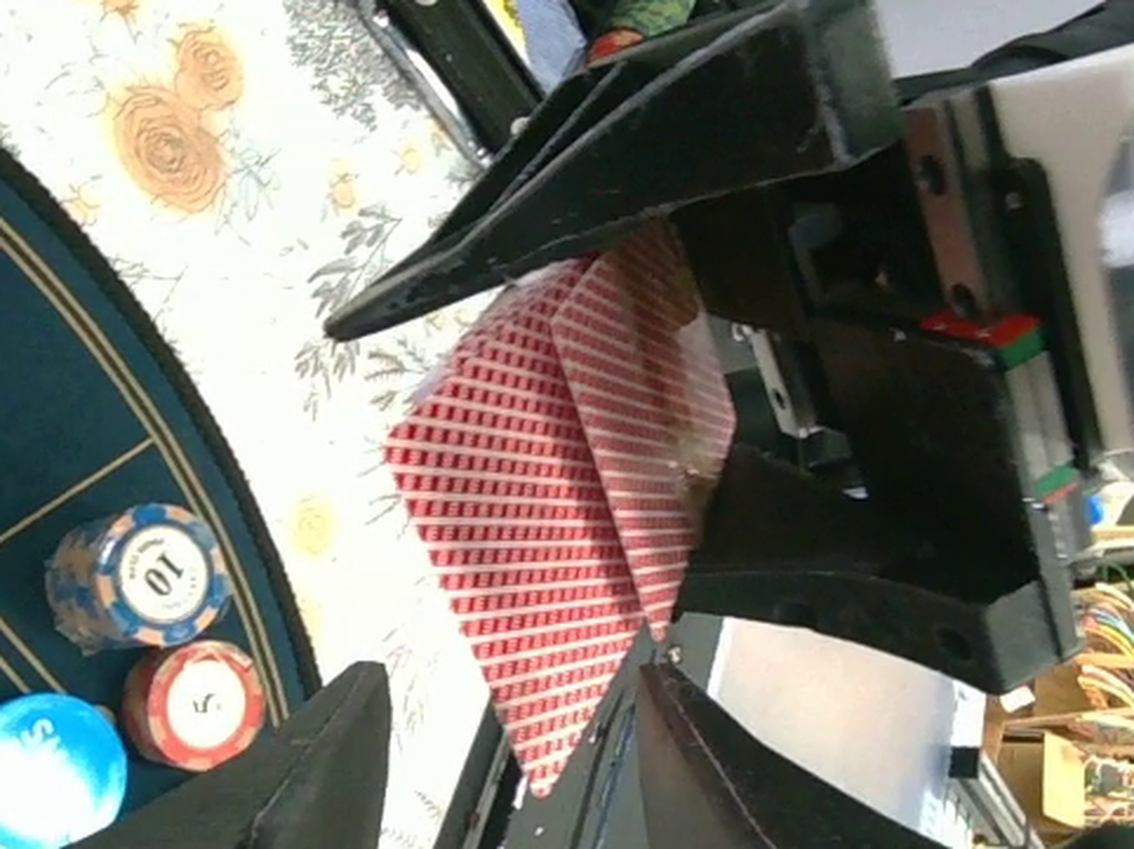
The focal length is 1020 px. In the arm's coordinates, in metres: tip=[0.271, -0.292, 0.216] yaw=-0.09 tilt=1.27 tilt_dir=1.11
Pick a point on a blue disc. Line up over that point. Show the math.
Blue disc: pixel (34, 779)
Spot straight below the gripper: (491, 674)
Gap right in the image ≈ 0.017 m (measured in the arm's xy plane; from this camera angle, the point appears left of the landing spot)
Gap up in the image ≈ -0.017 m
Image right, in the arm's axes = (cos(yaw), sin(yaw)) = (cos(-0.09), sin(-0.09)) = (0.996, -0.090)
Image up, in the arm's axes = (-sin(yaw), cos(yaw)) = (0.090, 0.996)
Move = gap right × image right + gap up × image up = 0.017 × (0.996, -0.090) + (-0.017) × (0.090, 0.996) = (0.015, -0.018) m
New position = tip + move = (0.271, -0.292) + (0.015, -0.018) = (0.286, -0.310) m
Distance to move = √(0.015² + (-0.018)²) = 0.023 m
Lined up before the move (within 0.02 m)? 0.023 ≥ 0.02, so no
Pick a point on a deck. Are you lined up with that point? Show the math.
Deck: pixel (542, 511)
Spot straight below the gripper: (491, 674)
Gap right in the image ≈ 0.009 m
Gap up in the image ≈ 0.027 m
Image right, in the arm's axes = (cos(yaw), sin(yaw)) = (cos(-0.09), sin(-0.09)) = (0.996, -0.090)
Image up, in the arm's axes = (-sin(yaw), cos(yaw)) = (0.090, 0.996)
Move = gap right × image right + gap up × image up = 0.009 × (0.996, -0.090) + 0.027 × (0.090, 0.996) = (0.011, 0.026) m
New position = tip + move = (0.271, -0.292) + (0.011, 0.026) = (0.282, -0.266) m
Distance to move = √(0.011² + 0.026²) = 0.028 m
Lined up (within 0.02 m)? 0.028 ≥ 0.02, so no
